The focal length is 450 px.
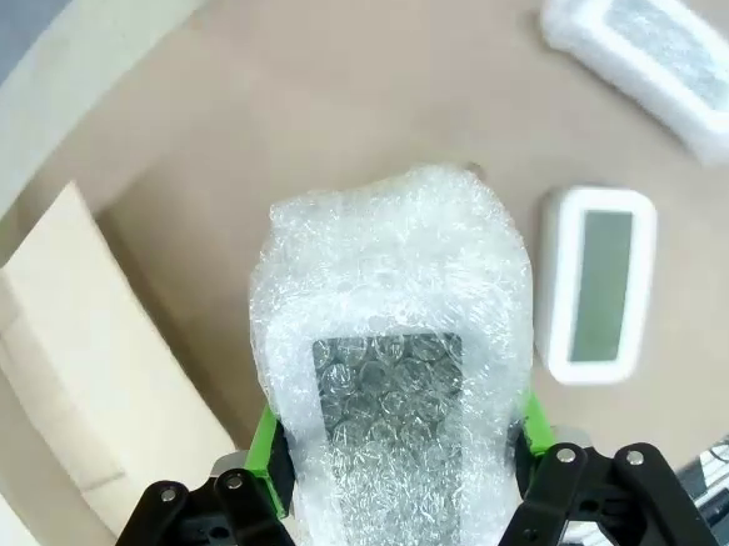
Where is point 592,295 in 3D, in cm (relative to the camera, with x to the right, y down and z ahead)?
(15.4, 1.5, 27.9)

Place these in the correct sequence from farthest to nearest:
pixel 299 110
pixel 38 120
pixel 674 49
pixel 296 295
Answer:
pixel 38 120, pixel 299 110, pixel 674 49, pixel 296 295

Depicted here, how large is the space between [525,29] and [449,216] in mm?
259

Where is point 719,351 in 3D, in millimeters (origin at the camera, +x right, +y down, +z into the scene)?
(321, 71, 314)

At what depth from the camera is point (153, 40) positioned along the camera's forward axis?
120.7 centimetres

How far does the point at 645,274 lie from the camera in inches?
10.61

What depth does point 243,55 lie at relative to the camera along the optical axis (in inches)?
12.50

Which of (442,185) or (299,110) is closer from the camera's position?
(442,185)

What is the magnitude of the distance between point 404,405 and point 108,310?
0.221 m

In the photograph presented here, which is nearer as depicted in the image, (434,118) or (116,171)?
(434,118)

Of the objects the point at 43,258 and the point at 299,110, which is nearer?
the point at 43,258

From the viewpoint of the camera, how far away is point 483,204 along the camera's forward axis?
115mm

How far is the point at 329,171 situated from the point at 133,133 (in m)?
0.181

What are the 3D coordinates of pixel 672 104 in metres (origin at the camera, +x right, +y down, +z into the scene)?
(0.209, -0.115, 0.242)

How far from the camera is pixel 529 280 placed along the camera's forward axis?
0.111m

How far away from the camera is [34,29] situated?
1.252 meters

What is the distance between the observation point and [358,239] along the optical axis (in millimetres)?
111

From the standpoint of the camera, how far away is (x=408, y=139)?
317mm

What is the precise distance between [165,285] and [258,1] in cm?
25.1

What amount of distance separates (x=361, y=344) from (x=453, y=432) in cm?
3.6

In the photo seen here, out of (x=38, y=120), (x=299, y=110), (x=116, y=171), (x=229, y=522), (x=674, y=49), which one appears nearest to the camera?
(x=229, y=522)

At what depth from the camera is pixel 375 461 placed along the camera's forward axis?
0.394 ft

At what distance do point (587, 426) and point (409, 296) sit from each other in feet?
1.085
